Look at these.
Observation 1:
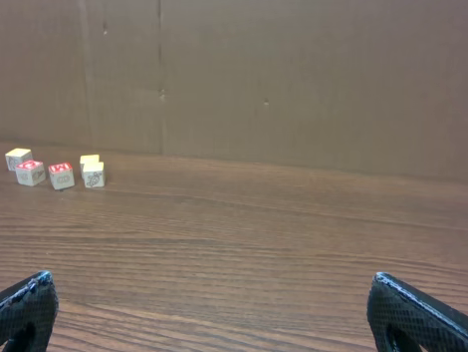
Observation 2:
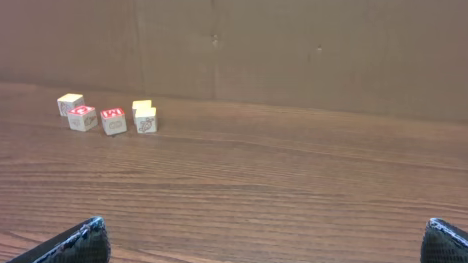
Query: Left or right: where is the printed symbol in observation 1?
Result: left
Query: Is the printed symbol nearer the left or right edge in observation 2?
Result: left
